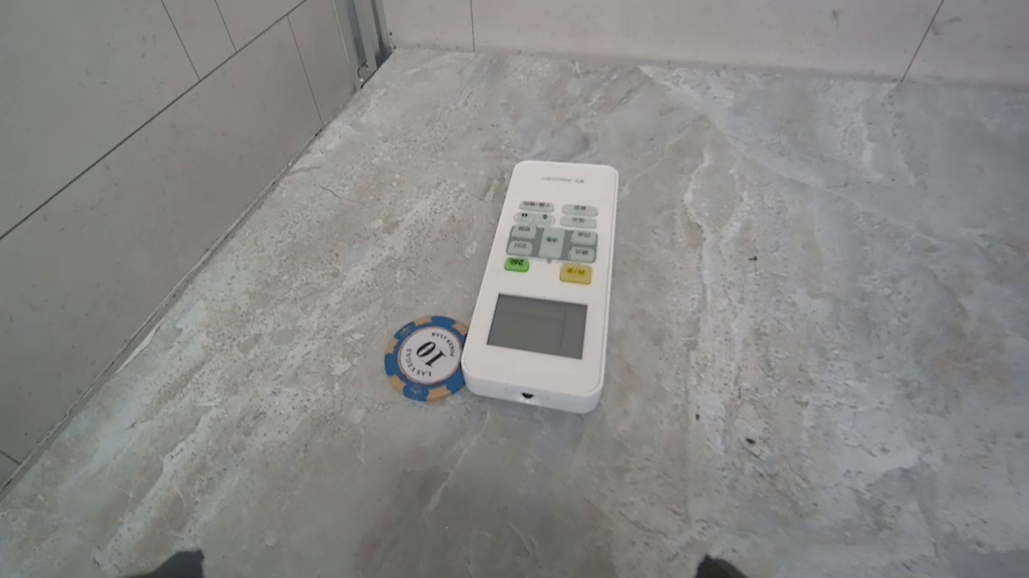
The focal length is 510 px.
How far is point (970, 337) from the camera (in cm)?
20.4
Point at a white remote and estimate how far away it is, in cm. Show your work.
Location: (540, 318)
Endpoints: (486, 269), (609, 292)
Size in the image = sqrt((609 - 486)**2 + (292 - 269)**2) = 125 px
True size ~ 5.6 cm
Distance from the camera = focal length * true size / size in the image = 510 * 5.6 / 125 = 22.8 cm
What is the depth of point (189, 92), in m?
0.313
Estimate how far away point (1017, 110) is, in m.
0.288
